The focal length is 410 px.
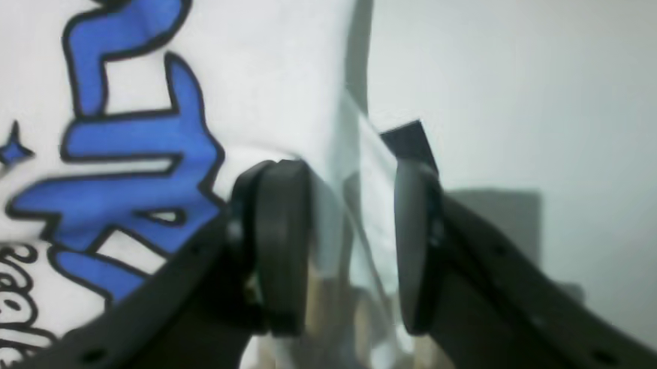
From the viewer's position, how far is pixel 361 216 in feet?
0.410

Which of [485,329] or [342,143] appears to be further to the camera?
[342,143]

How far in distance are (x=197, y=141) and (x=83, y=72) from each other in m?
0.049

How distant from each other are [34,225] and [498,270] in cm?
16.3

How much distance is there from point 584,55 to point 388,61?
0.059 metres

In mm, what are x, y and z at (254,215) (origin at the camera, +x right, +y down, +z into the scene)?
(-15, 7, 90)

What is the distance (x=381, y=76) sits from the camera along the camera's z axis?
131 millimetres

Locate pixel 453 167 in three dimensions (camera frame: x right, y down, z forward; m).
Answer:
(0.040, -0.005, 0.130)

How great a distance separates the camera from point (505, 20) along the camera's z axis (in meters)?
0.123

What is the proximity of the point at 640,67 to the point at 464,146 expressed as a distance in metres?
0.055

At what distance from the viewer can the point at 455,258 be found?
7.8cm

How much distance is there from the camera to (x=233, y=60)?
12.9 cm

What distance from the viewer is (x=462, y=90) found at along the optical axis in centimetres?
12.7

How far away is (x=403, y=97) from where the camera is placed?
13.1 cm

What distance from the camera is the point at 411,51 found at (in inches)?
5.12

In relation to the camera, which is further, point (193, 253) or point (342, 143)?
point (342, 143)

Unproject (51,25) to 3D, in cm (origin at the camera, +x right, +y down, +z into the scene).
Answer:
(-9.3, -5.4, 15.3)

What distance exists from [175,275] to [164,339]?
0.017 m

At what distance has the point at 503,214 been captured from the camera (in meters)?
0.127

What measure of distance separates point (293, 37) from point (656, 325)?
5.64 inches
